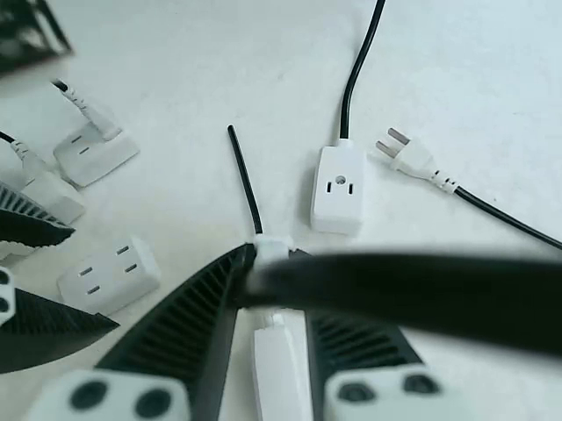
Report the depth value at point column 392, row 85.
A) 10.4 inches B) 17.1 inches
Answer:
A) 10.4 inches
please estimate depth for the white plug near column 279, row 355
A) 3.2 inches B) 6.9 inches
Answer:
B) 6.9 inches
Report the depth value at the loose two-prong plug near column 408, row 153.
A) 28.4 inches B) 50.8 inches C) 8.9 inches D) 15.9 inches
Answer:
C) 8.9 inches
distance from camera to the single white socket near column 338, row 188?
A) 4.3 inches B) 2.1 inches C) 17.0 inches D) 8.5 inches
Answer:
D) 8.5 inches
